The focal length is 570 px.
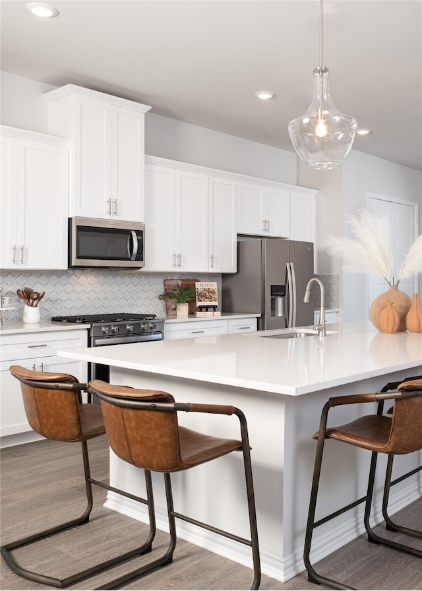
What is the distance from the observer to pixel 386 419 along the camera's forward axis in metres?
2.58

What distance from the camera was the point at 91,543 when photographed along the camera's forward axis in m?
2.59

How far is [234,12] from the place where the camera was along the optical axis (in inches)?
135

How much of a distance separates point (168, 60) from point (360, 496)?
3.20m

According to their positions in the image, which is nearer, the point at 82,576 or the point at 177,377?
the point at 82,576

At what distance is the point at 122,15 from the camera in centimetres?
349

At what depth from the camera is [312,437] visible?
7.49ft

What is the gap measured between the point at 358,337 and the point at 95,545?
1.94m

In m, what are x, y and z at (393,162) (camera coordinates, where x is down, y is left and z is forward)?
(-1.82, -2.49, 7.79)

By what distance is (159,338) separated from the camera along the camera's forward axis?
4.88 metres

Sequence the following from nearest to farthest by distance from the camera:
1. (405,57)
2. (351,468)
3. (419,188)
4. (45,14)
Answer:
(351,468), (45,14), (405,57), (419,188)

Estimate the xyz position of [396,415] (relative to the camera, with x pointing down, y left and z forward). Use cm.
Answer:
(45, -69, 212)

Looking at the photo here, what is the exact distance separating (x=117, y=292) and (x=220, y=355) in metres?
2.77

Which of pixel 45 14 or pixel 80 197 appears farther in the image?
pixel 80 197

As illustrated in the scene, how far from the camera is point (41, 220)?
4.34 metres

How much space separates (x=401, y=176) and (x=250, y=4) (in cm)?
527

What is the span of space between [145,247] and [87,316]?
0.82 meters

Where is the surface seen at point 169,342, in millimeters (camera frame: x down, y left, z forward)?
(262, 233, 3168)

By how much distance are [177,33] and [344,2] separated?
3.53 ft

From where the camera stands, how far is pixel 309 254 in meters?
6.38

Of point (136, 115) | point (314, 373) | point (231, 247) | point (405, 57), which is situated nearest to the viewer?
point (314, 373)

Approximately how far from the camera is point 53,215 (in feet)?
14.5

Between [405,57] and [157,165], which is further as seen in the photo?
[157,165]
